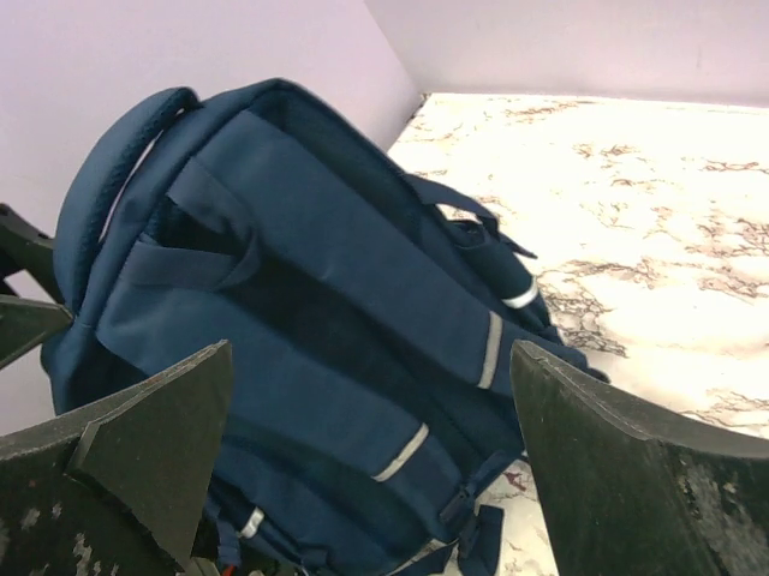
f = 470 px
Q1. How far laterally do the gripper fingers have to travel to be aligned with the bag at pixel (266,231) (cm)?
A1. 6.3 left

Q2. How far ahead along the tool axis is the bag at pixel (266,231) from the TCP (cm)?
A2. 11.7

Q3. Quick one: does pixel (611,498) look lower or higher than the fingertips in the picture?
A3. lower

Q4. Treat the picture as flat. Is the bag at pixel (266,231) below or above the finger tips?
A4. above

